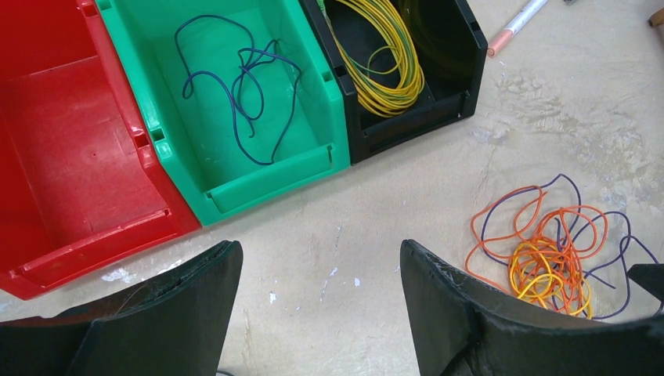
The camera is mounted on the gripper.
Please find the distance between the black bin @ (443, 27) and the gripper's fingertips. (Unit: m) Just the number.
Answer: 0.221
